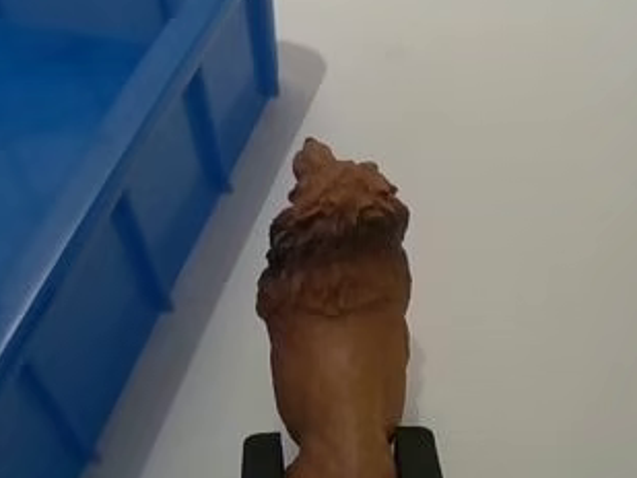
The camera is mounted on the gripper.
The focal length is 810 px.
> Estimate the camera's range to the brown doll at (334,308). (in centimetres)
16.9
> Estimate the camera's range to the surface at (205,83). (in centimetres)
21.7
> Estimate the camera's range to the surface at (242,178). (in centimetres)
26.6
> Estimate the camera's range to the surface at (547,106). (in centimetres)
28.1
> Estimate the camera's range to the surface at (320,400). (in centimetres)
16.4
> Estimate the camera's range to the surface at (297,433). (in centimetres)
16.5
